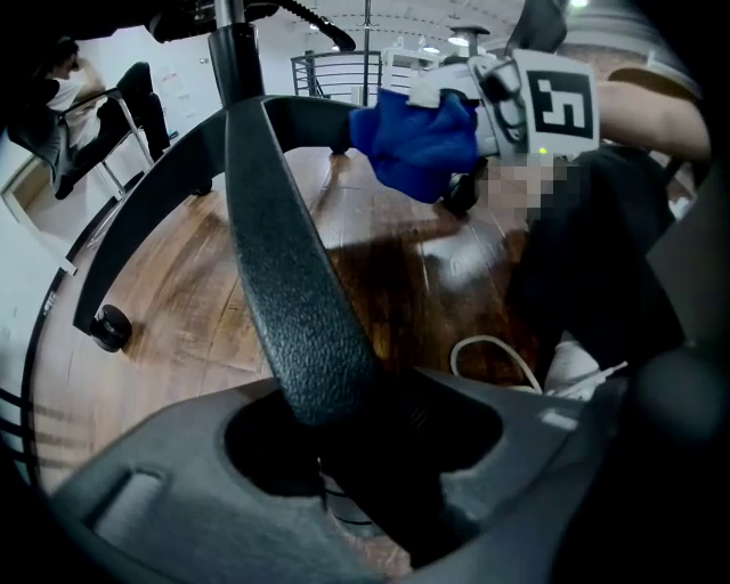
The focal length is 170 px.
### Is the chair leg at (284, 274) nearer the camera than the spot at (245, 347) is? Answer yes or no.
Yes.

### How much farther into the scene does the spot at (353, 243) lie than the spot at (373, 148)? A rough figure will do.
71mm.

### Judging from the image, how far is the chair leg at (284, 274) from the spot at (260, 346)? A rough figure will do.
133mm.

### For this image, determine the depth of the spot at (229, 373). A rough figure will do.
133mm.

